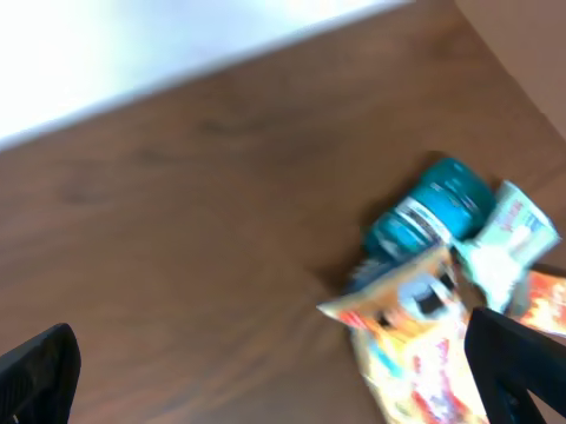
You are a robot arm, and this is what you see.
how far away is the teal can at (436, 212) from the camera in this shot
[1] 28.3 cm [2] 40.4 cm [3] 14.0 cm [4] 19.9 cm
[2]
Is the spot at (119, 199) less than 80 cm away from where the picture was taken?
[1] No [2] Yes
[2]
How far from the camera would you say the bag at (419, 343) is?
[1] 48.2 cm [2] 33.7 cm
[2]
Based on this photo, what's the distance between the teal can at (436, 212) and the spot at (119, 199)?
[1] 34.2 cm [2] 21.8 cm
[1]
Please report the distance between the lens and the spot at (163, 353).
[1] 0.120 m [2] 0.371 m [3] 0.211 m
[2]
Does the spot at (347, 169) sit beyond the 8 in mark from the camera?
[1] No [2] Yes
[2]
